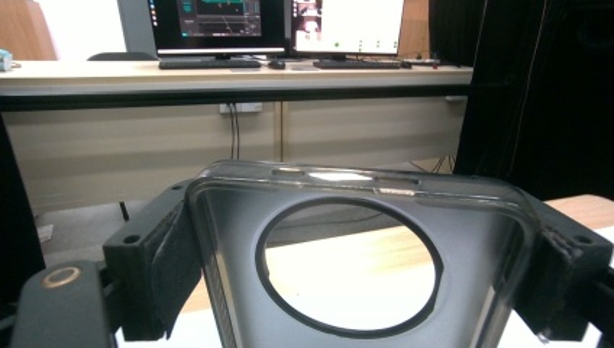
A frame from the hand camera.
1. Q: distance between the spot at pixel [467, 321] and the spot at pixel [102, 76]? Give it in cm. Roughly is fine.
129 cm
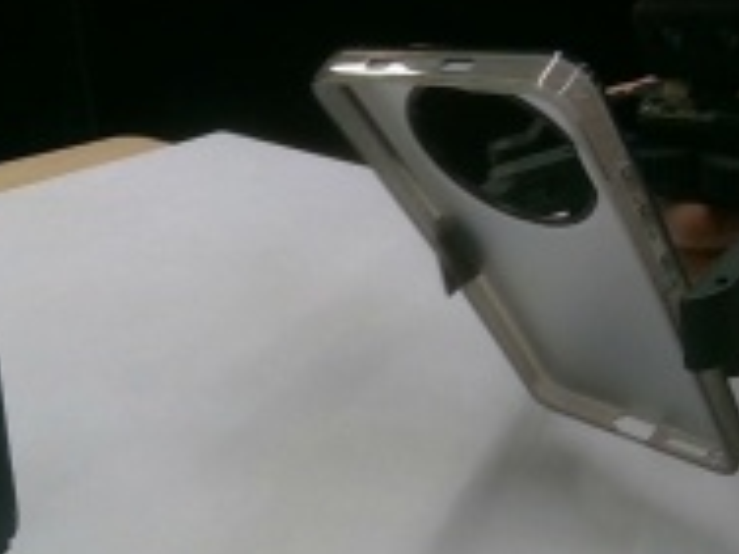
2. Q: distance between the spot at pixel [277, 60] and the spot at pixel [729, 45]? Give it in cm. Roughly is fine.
132 cm
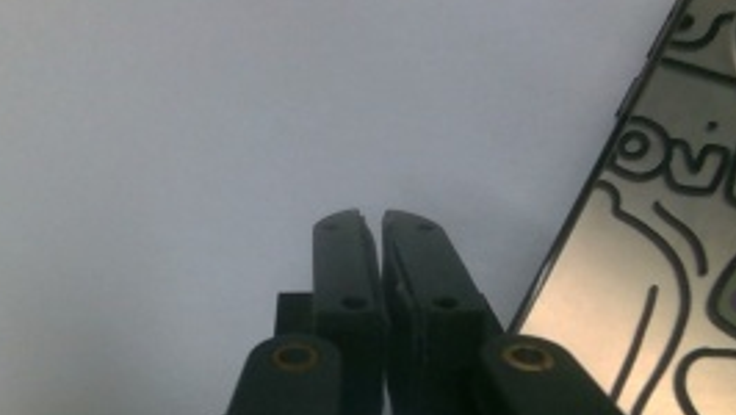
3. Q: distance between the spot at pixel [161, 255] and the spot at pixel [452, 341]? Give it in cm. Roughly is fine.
9 cm
